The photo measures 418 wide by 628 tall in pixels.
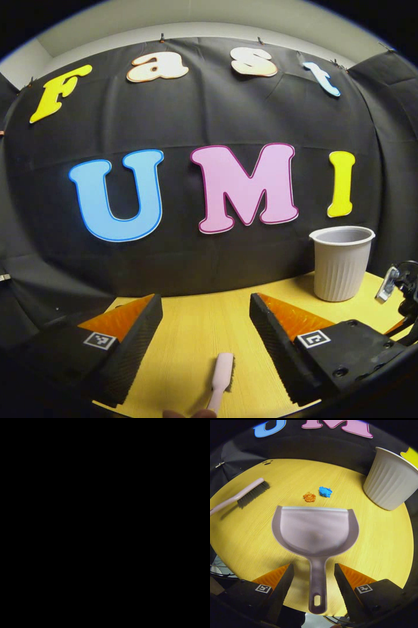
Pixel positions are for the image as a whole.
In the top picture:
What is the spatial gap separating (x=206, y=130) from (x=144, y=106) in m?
0.214

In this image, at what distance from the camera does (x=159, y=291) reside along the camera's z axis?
23.88 inches

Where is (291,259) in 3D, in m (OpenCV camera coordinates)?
(0.310, 0.211, 0.626)

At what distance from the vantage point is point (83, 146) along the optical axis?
0.466 metres

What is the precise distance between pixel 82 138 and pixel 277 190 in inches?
25.82

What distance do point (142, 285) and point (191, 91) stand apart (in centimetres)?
76.9

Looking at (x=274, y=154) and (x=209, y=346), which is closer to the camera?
(x=209, y=346)

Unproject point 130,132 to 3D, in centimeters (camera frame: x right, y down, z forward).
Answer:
(-23.1, -26.3, 47.5)

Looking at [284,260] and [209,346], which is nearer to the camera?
[209,346]

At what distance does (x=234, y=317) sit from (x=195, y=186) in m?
0.492

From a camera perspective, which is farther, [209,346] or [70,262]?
[70,262]

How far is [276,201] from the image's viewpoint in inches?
22.08

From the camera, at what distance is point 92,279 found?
560 millimetres

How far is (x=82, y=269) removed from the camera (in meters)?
0.548

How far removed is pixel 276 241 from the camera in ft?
1.984

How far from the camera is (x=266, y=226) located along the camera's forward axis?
58.6 centimetres

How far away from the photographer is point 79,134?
456 mm
